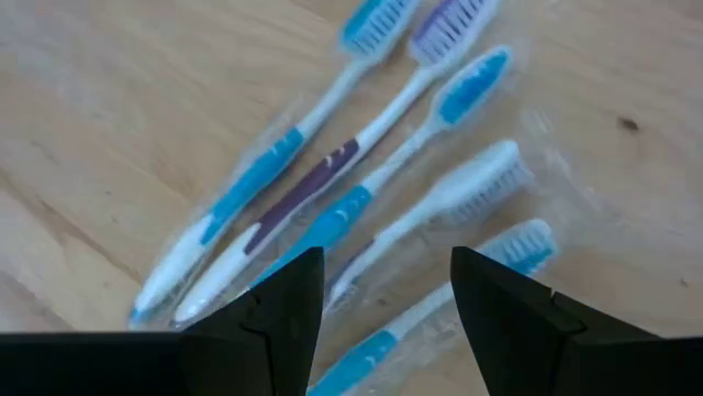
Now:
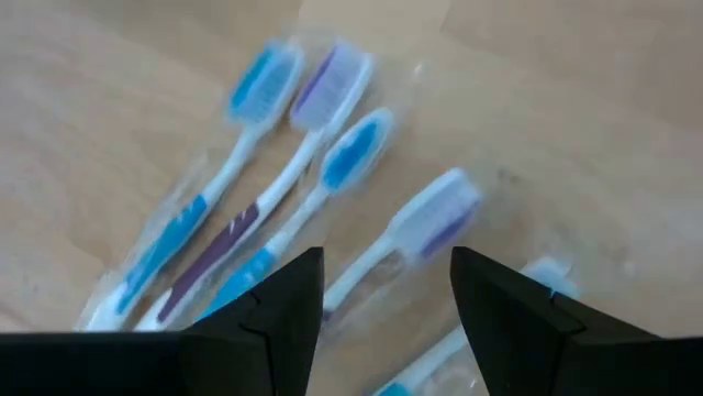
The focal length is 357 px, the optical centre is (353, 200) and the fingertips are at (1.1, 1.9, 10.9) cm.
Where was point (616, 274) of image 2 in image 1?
out of view
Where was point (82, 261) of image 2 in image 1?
[165, 193]
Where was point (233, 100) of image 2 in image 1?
[347, 28]
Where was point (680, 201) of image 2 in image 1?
out of view
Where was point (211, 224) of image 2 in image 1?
[305, 159]
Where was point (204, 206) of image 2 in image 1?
[300, 139]
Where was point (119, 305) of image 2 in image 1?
[203, 236]
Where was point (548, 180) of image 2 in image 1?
[675, 130]
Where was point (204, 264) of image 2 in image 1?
[296, 199]
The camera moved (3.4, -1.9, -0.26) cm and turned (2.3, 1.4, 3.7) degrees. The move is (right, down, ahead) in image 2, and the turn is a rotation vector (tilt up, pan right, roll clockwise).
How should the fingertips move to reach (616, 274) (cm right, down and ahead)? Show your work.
In image 1: out of view, so can't triangulate
Estimated depth: about 11.2 cm
Right of the camera: about 8.4 cm
Down from the camera: about 2.4 cm
Offset = (right, down, depth) - fingertips = (8.4, 2.4, 11.2) - (1.1, 1.9, 10.9) = (7.3, 0.5, 0.3) cm
Would the fingertips close on that exact spot? no
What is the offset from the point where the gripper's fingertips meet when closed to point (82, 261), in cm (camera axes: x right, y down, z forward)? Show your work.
In image 1: (165, 193)
Lens distortion: small
Without the rotation = (165, 193) rotated by (-2.3, -1.4, -3.7) degrees = (154, 220)
Shift in x = 154 - 82 = 72 px
Pixels from centre = 154 - 353 = -199 px
Depth = (focal length * move right - pixels from centre * move ahead) / shift = (357 * 3.4 - (-199) * (-0.26)) / 72 = (1213.8 - 51.74) / 72 = 1162.06 / 72 = 16.1 cm
Right of the camera: about -12.4 cm
Down from the camera: about 2.8 cm
Offset = (right, down, depth) - fingertips = (-12.4, 2.8, 16.1) - (1.1, 1.9, 10.9) = (-13.5, 0.9, 5.2) cm
Would the fingertips close on that exact spot? no
